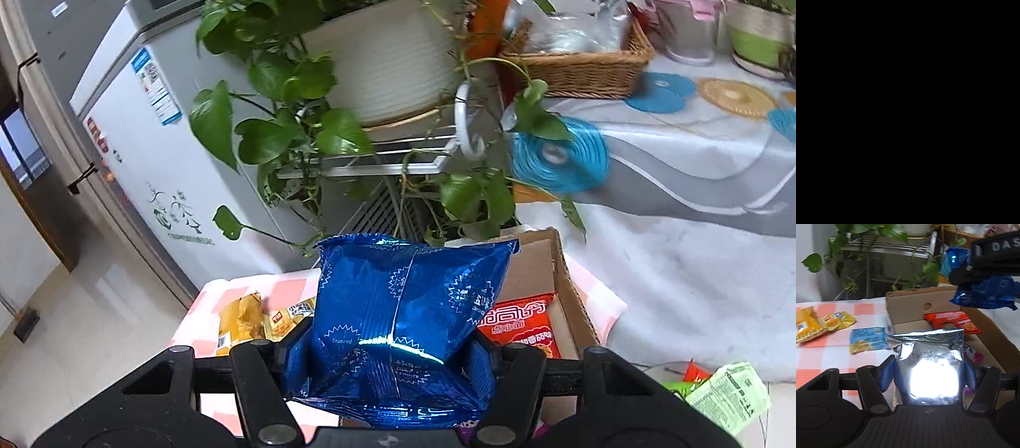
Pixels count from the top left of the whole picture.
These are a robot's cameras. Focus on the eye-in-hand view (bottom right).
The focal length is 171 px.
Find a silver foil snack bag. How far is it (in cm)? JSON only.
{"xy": [930, 364], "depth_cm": 12.5}
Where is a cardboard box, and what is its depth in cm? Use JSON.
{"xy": [908, 304], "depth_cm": 36.1}
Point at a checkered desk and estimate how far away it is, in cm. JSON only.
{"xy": [805, 354], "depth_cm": 27.1}
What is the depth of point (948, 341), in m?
0.138
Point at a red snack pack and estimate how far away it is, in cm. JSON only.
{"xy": [953, 321], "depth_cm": 35.2}
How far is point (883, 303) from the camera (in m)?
0.470
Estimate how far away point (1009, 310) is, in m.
0.543
